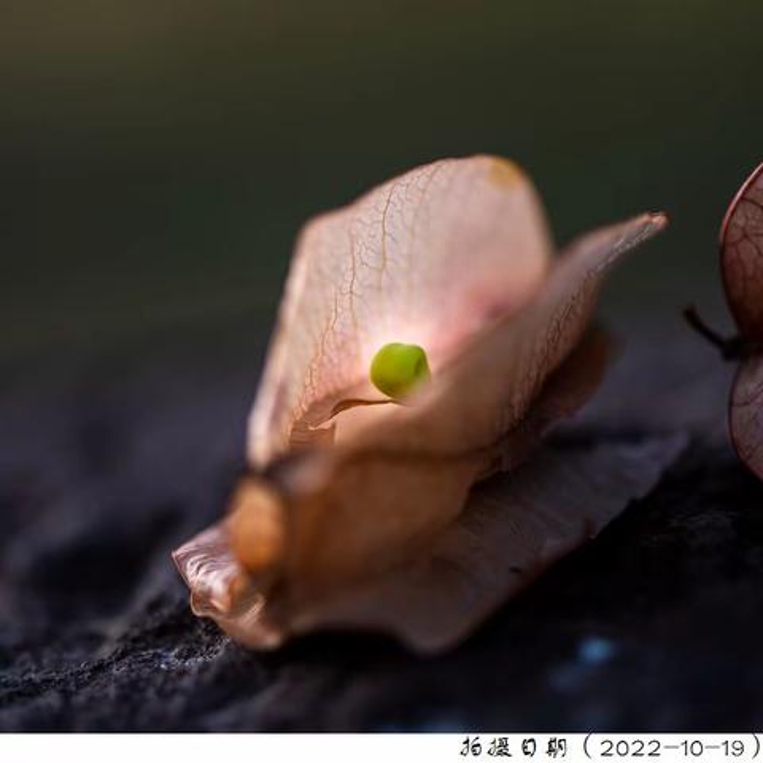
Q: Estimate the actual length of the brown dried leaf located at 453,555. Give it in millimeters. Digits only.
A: 36
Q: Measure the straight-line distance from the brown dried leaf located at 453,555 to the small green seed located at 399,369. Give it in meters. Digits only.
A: 0.022
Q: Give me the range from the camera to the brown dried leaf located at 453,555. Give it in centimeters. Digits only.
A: 12.6
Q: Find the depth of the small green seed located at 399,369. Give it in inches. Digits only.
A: 5.6
